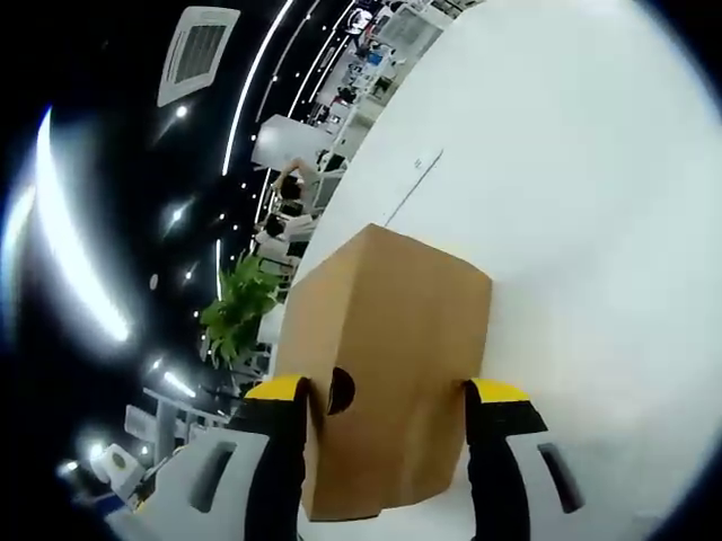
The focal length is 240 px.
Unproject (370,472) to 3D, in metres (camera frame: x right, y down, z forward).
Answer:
(-0.003, 0.094, 0.084)

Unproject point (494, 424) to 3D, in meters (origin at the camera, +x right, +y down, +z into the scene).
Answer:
(0.043, 0.055, 0.067)

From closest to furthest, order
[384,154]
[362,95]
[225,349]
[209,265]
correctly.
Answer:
[384,154] < [225,349] < [362,95] < [209,265]

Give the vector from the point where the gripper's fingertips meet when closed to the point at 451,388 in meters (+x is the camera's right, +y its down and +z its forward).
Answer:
(0.030, 0.006, -0.013)

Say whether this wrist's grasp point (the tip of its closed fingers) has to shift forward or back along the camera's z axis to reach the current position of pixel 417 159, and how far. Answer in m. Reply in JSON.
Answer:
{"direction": "forward", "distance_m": 0.182}

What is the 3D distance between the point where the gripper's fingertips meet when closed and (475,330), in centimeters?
5.2

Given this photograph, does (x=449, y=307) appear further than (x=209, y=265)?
No

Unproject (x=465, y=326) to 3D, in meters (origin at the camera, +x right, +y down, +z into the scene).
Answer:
(0.051, 0.030, 0.127)

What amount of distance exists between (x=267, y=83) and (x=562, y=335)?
18.842ft

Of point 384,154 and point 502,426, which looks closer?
point 502,426

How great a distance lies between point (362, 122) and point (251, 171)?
3334 mm

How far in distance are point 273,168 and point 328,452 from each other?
589.2 cm

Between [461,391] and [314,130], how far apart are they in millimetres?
5794

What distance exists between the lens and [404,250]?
0.383 feet

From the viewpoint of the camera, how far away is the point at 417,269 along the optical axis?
0.388 ft

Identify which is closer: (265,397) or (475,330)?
(265,397)

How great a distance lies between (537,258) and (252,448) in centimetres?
16.3

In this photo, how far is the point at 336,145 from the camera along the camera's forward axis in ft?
8.694

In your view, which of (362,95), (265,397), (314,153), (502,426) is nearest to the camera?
(502,426)

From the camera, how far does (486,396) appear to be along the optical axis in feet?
0.279

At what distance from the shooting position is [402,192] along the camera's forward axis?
1.070 feet

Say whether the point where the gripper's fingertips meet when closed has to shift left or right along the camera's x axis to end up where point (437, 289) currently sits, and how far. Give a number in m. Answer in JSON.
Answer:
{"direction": "right", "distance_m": 0.020}

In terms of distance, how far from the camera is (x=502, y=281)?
0.139 meters

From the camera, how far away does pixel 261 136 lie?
422.1 cm

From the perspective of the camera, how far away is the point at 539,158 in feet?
0.414

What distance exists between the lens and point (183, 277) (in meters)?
3.385

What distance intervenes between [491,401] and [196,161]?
171.08 inches
